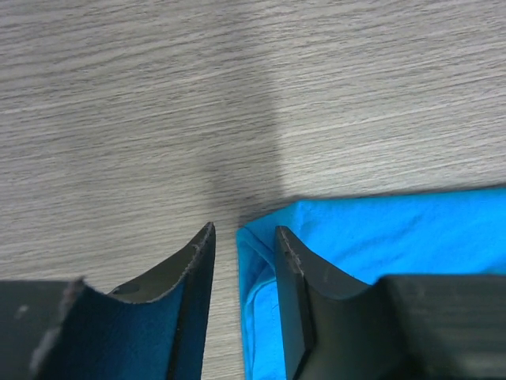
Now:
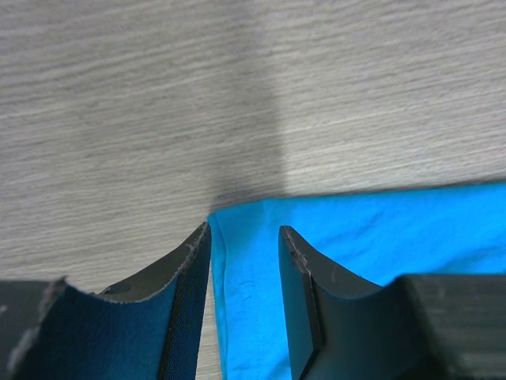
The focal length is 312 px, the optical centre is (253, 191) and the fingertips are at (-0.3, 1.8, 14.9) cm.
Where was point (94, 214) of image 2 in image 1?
[113, 216]
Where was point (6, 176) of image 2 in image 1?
[18, 176]
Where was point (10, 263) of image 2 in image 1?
[21, 268]
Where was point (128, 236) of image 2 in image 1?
[149, 239]
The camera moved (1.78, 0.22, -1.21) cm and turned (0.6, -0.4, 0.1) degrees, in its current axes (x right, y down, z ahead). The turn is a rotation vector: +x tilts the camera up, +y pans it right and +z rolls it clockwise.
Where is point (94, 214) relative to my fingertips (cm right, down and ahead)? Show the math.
Match in image 1: (113, 216)
Lens distortion: small
Corrected for the turn = (113, 216) rotated by (-0.6, 0.4, -0.1) degrees = (116, 219)
Shift in x = 116 - 94 = 22 px
Pixels from centre = 116 - 253 = -137 px
Depth = (focal length × move right - pixels from centre × move ahead) / shift = (312 × 1.78 - (-137) × (-1.21)) / 22 = (555.36 - 165.77) / 22 = 389.59 / 22 = 17.7 cm
Right of the camera = (x - centre x) × depth / focal length = (94 - 253) × 17.7 / 312 = -9.0 cm
Down from the camera = (y - centre y) × depth / focal length = (214 - 191) × 17.7 / 312 = 1.3 cm
From the fingertips = (right, down, depth) - fingertips = (-9.0, 1.3, 17.7) - (-0.3, 1.8, 14.9) = (-8.7, -0.5, 2.8) cm
Between the fingers? no
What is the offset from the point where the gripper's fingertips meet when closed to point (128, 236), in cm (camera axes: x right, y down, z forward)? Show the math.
Match in image 1: (149, 239)
Lens distortion: small
Corrected for the turn = (149, 239) rotated by (-0.6, 0.4, -0.1) degrees = (151, 242)
Shift in x = 151 - 128 = 23 px
Pixels from centre = 151 - 253 = -102 px
Depth = (focal length × move right - pixels from centre × move ahead) / shift = (312 × 1.78 - (-102) × (-1.21)) / 23 = (555.36 - 123.42) / 23 = 431.94 / 23 = 18.8 cm
Right of the camera = (x - centre x) × depth / focal length = (128 - 253) × 18.8 / 312 = -7.5 cm
Down from the camera = (y - centre y) × depth / focal length = (236 - 191) × 18.8 / 312 = 2.7 cm
From the fingertips = (right, down, depth) - fingertips = (-7.5, 2.7, 18.8) - (-0.3, 1.8, 14.9) = (-7.2, 0.9, 3.9) cm
Between the fingers? no
